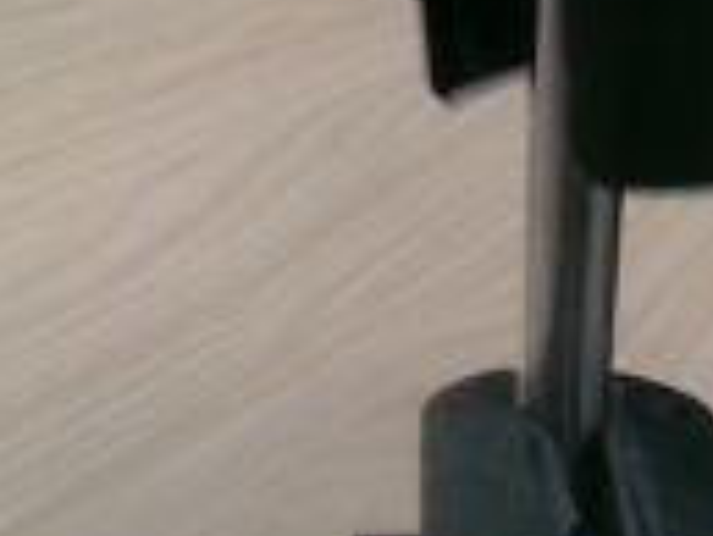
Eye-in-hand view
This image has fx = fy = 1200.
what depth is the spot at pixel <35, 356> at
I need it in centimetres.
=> 29.8 cm.
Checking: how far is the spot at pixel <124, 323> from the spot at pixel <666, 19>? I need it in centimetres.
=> 26.0 cm.
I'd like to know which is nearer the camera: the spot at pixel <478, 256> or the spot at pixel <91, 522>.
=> The spot at pixel <91, 522>.
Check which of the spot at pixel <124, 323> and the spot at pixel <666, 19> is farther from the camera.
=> The spot at pixel <124, 323>.
